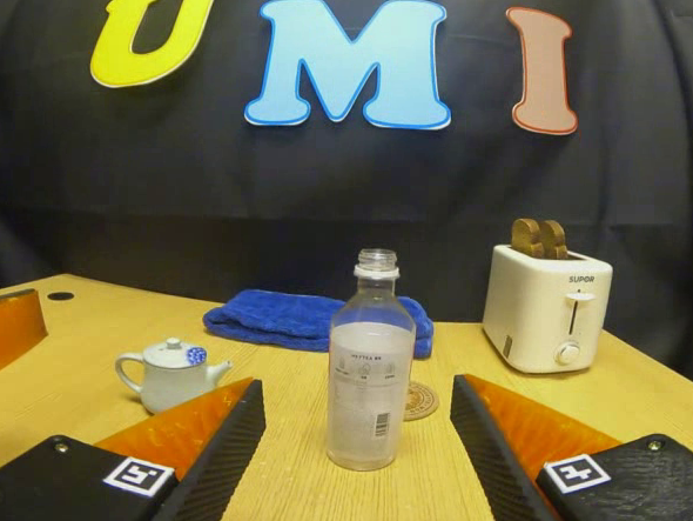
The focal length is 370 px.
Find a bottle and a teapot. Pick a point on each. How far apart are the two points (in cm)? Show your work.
Bottle: at (371, 335), depth ≈ 21.5 cm
Teapot: at (179, 376), depth ≈ 26.4 cm
Offset across the image ≈ 17.4 cm
Depth offset = 26.4 - 21.5 = 4.9 cm
Total distance = sqrt(offset across the image^2 + depth offset^2) = sqrt(17.4^2 + 4.9^2) = 18.1 cm
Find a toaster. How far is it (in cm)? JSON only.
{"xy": [549, 292], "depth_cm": 37.6}
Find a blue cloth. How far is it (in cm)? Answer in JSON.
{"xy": [273, 318], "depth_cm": 49.9}
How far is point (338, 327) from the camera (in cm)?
22.5
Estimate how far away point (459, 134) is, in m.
0.605
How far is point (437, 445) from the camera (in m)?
0.265
